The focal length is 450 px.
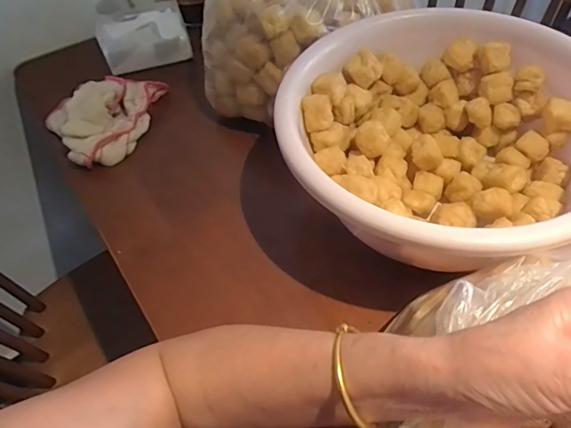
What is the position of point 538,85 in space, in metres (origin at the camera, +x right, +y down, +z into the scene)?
(0.281, -0.143, 0.472)

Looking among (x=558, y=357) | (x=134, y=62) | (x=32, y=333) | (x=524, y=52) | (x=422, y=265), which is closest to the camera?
(x=558, y=357)

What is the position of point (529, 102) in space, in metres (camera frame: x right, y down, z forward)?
(0.275, -0.127, 0.482)

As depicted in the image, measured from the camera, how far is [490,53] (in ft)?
1.58

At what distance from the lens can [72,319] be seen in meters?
0.84

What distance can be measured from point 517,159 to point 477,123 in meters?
0.06

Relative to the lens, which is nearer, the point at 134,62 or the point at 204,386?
the point at 204,386

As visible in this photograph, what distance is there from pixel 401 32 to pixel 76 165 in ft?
1.39

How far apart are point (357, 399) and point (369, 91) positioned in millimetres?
366

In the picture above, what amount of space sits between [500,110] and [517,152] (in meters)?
0.06

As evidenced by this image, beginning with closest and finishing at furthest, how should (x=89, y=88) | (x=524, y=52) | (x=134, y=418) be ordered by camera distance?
(x=134, y=418) < (x=524, y=52) < (x=89, y=88)

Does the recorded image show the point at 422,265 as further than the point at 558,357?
Yes

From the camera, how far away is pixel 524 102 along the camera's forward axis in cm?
48.4

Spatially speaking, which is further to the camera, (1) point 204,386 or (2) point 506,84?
(2) point 506,84

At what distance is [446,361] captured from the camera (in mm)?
216

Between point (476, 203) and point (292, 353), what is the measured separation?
26.4 cm

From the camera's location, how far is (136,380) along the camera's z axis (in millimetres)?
305

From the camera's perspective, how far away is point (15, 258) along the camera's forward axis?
1082mm

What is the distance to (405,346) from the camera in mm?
236

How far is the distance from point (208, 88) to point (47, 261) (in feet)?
2.42

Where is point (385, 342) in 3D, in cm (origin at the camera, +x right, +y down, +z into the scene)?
(5.5, 7.1, 24.4)

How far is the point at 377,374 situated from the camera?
24.0cm

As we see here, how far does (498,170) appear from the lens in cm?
46.6
